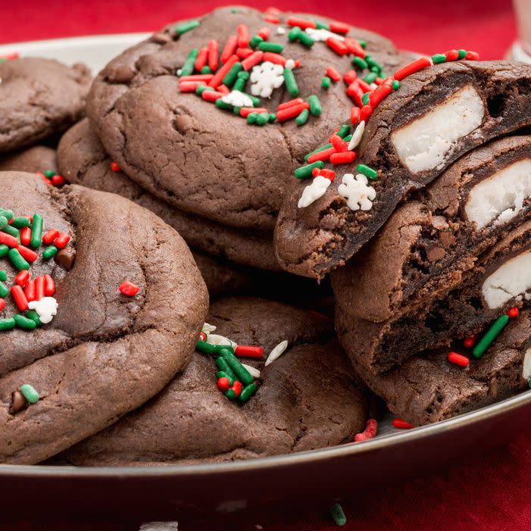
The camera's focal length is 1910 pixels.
The round cookie at (240, 126) less wide than 0.038 m? Return a boolean.
Answer:
false
In this picture, how far from the camera is the round cookie at (240, 126)?
Answer:
0.416 m
Estimate, in the real 3D scene, the distance from the chocolate cookie at (519, 274) to the stack of chocolate cookies at (472, 234).
Answer:
0.018 m
